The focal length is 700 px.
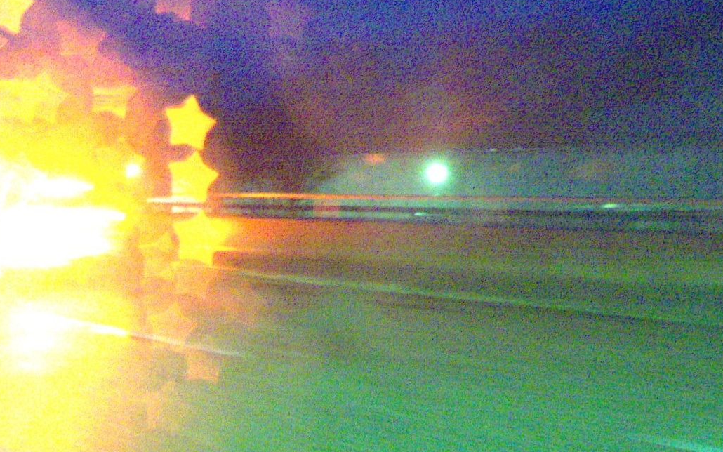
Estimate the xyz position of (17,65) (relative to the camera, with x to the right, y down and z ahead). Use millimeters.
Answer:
(-9551, -4314, 17971)

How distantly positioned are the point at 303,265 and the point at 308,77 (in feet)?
116

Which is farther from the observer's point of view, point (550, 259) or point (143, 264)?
point (143, 264)

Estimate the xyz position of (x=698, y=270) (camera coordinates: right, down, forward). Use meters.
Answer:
(3.10, 0.38, 7.41)

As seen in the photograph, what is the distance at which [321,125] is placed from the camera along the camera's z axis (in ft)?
139

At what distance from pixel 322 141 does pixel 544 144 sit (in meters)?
27.4

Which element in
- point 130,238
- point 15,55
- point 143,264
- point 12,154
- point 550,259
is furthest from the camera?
point 12,154

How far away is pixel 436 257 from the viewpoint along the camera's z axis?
341 inches

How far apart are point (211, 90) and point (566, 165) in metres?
45.3

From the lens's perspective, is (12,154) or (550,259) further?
(12,154)

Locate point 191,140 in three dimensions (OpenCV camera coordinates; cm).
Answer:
(-1168, -573, 4701)

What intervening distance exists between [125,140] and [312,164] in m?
20.4

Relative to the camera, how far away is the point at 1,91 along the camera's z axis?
1879cm

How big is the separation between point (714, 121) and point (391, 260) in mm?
76757

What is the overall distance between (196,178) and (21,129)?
983 inches

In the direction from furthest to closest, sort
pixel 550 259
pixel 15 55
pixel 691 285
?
pixel 15 55
pixel 550 259
pixel 691 285

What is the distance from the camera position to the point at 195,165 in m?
46.1

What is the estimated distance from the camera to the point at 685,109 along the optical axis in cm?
8396

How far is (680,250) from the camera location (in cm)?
749

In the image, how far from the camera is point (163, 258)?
10.7 metres

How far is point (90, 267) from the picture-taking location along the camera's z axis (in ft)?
28.4

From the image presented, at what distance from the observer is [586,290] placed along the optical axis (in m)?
7.85

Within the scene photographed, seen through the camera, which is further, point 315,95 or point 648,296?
point 315,95
